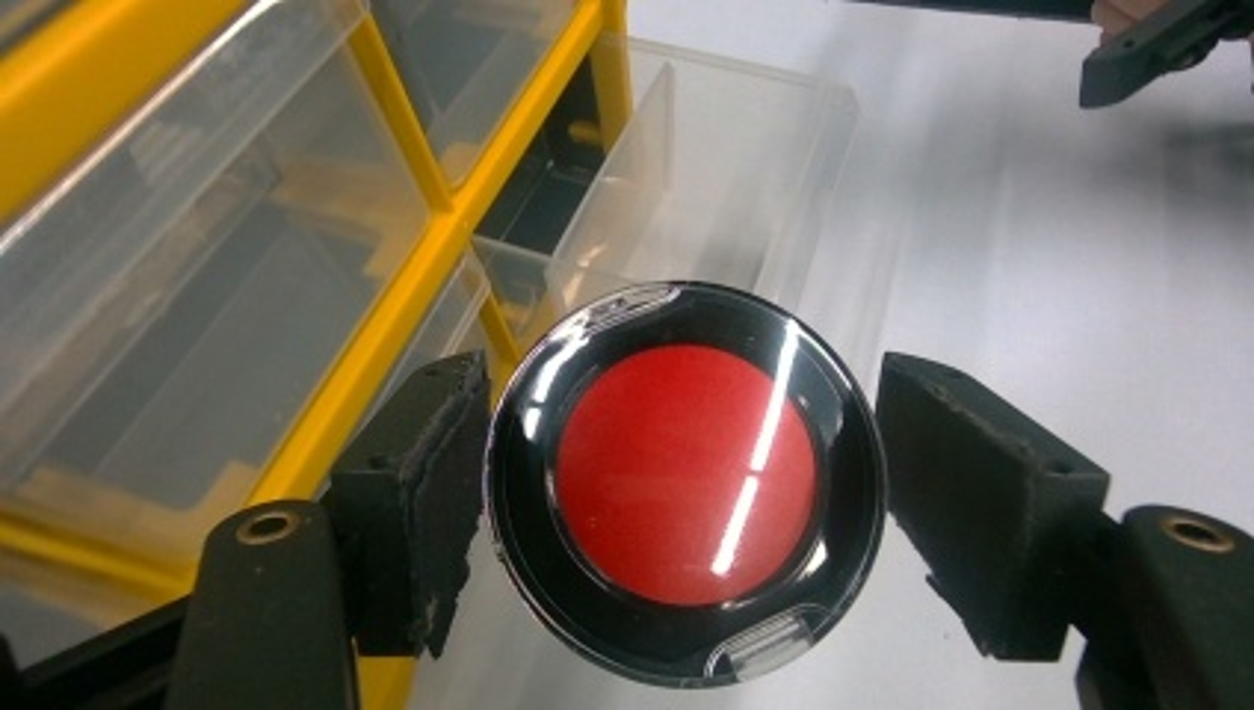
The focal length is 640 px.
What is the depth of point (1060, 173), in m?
0.347
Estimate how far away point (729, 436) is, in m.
0.086
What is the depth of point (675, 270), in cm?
33.4
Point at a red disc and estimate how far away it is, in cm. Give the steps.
Location: (684, 451)
Endpoints: (557, 476), (814, 476)
Size in the image = 814 - 557 = 257 px
Real size ≈ 3.4 cm
Depth = focal length × real size / size in the image = 640 × 3.4 / 257 = 8.5 cm
